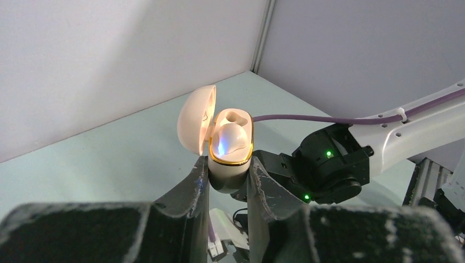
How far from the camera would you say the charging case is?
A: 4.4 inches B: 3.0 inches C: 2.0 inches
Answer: A: 4.4 inches
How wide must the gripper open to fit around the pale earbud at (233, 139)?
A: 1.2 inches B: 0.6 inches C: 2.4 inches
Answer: B: 0.6 inches
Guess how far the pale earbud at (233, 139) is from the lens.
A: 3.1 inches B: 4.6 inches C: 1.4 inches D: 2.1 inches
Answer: B: 4.6 inches
